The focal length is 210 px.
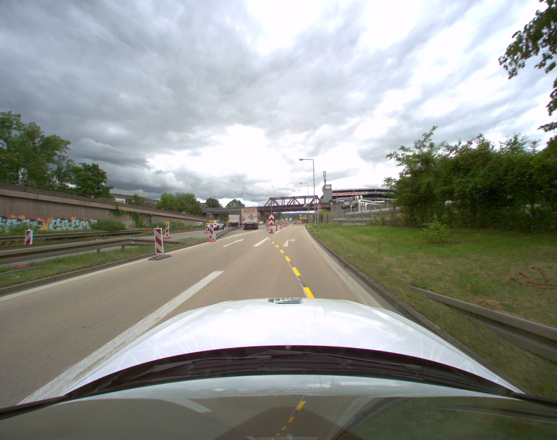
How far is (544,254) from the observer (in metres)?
5.52

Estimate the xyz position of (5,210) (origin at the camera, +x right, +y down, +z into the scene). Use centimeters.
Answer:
(-2798, -86, 2104)

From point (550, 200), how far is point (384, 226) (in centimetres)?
1132

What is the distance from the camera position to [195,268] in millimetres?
6667

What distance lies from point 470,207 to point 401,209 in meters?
6.23

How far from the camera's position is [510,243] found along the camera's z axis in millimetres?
7397

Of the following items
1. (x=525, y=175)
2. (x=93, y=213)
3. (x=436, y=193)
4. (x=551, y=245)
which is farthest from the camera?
(x=93, y=213)

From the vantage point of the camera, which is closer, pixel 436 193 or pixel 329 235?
pixel 436 193

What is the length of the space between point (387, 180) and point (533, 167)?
28.1 ft

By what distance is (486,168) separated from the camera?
9.53m

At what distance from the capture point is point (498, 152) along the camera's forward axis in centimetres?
940

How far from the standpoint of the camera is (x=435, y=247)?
25.9 ft

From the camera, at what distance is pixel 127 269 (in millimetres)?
6717

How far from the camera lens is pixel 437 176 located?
13.3 metres

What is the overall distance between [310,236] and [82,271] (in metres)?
14.6

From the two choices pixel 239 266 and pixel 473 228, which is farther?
pixel 473 228

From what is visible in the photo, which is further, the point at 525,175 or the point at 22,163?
the point at 22,163

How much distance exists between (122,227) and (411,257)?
79.5 ft

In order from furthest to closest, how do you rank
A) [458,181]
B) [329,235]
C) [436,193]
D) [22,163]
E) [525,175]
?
[22,163], [329,235], [436,193], [458,181], [525,175]

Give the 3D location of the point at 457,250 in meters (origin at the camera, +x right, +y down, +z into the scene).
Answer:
(6.00, 1.06, 7.13)

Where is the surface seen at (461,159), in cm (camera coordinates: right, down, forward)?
(914, -297, 1063)

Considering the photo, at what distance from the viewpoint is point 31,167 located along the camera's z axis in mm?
33940

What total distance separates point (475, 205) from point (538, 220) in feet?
9.10
